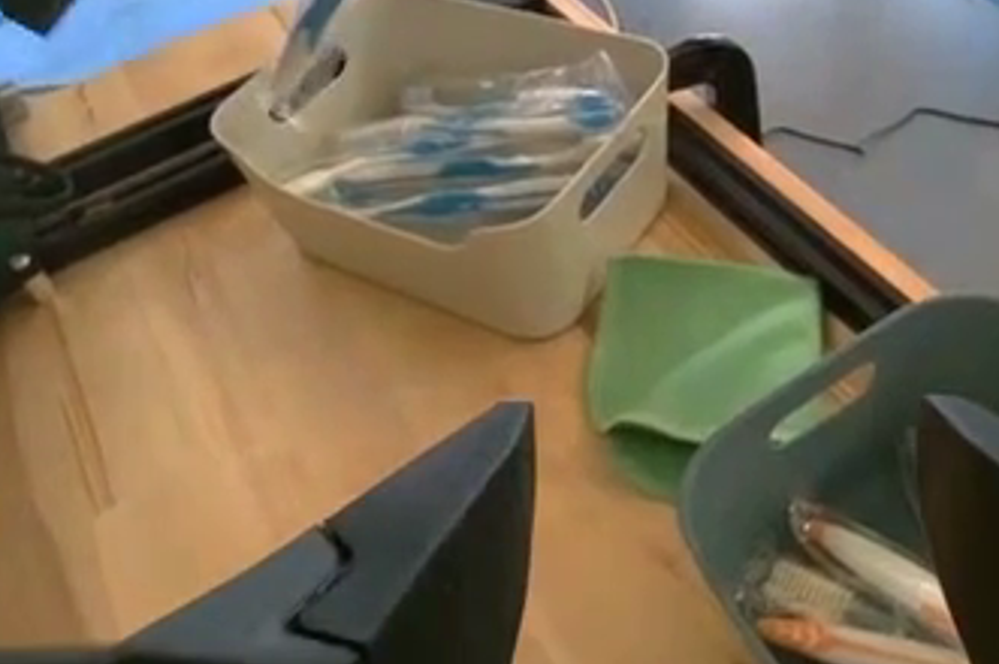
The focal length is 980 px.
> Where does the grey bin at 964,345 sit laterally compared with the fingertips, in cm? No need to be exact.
10 right
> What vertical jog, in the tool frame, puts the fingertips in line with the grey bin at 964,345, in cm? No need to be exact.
9 down
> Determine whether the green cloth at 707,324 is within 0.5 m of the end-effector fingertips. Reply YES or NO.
YES
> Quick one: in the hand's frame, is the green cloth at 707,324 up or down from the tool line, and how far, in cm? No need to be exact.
12 down
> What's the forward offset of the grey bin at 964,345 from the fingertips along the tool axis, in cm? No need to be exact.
22
